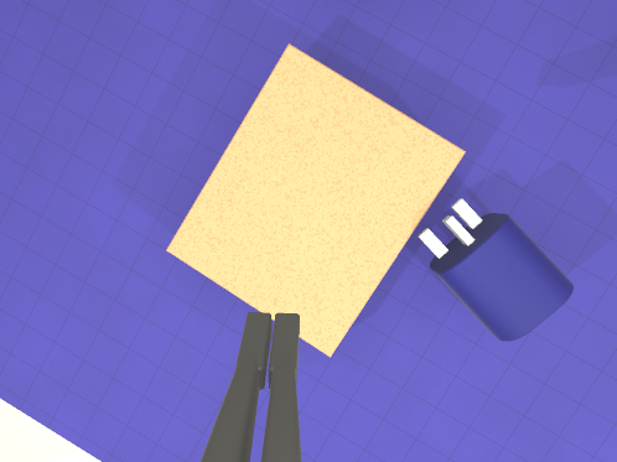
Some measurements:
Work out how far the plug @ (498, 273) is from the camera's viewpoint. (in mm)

183 mm

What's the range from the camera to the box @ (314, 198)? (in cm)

20.5 cm

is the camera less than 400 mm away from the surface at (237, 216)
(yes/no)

yes

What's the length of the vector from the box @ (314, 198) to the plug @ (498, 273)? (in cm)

8.8 cm

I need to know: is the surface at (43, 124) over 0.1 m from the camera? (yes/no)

yes

